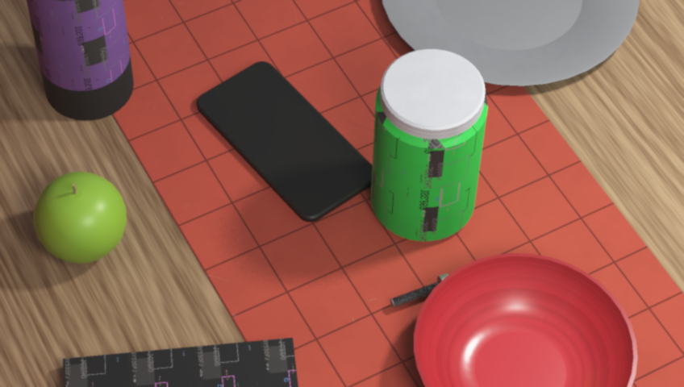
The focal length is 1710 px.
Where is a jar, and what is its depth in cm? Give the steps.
Position in the image: (427, 144)
Edges: (374, 142), (482, 147)
Size in the image = sqrt((482 - 374)^2 + (147 - 142)^2) = 108 px
Physical size ≈ 8.2 cm
Distance from the camera = focal length * physical size / size in the image = 1710 * 8.2 / 108 = 129.8 cm
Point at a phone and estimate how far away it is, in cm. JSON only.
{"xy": [286, 141], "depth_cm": 142.3}
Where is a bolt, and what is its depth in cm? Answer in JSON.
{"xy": [416, 293], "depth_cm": 133.5}
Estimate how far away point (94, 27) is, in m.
1.353
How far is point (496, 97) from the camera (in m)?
1.464
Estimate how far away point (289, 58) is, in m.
1.486
